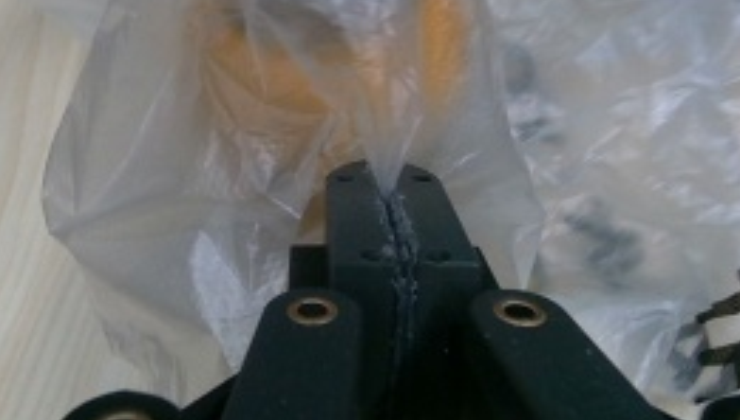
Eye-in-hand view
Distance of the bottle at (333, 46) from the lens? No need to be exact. I'd estimate 9 cm.
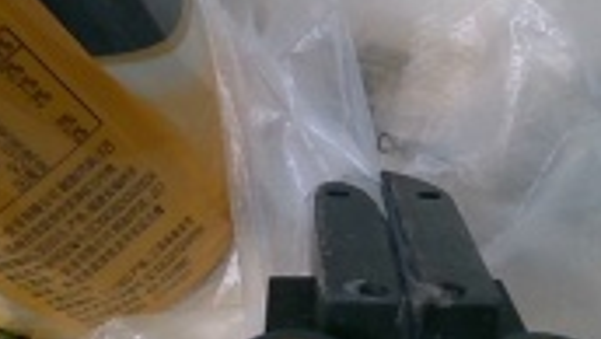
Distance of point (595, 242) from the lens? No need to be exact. I'd estimate 15 cm.
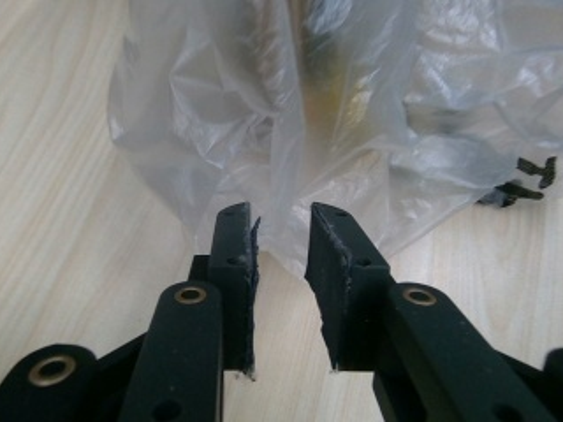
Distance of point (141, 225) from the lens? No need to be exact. I'd estimate 20 cm.
